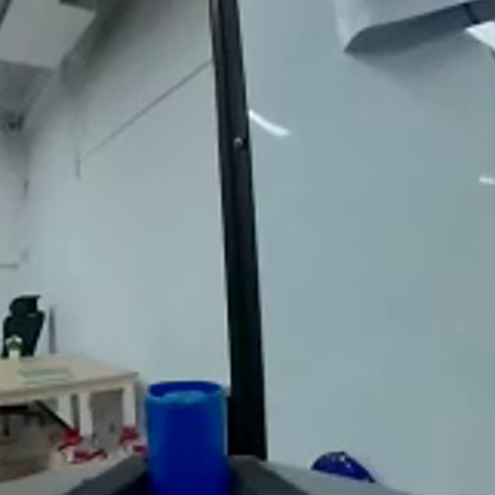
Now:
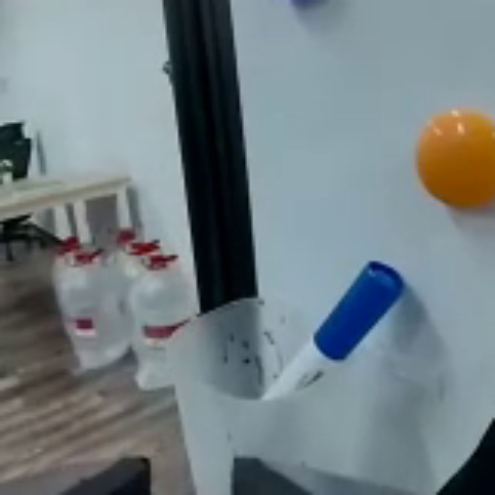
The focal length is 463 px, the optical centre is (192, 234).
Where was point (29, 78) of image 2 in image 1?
[50, 255]
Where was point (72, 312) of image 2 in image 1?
out of view
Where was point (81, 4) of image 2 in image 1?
[108, 196]
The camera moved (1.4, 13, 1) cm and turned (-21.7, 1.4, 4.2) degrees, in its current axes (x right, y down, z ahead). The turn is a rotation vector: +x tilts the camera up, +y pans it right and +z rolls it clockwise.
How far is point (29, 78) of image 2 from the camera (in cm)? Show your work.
Match in image 1: (50, 255)
Lens distortion: too large to triangulate
Depth by eye ≈ 371.9 cm
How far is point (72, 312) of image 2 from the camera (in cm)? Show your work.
Match in image 1: out of view, so can't triangulate
Depth by eye ≈ 210.1 cm
